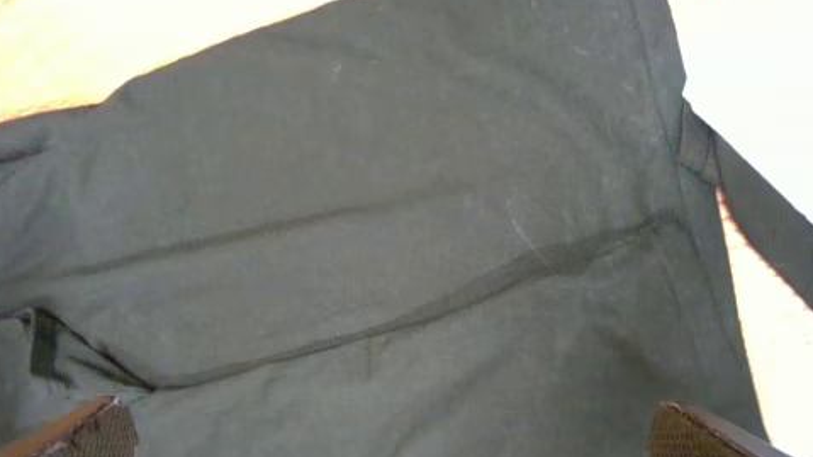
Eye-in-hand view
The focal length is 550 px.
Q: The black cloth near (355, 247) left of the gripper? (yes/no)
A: yes
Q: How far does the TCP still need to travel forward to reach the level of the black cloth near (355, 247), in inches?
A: 10.6
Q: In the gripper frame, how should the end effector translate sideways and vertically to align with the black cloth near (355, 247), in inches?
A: left: 1.0 / down: 3.9
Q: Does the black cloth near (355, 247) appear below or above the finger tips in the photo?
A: above
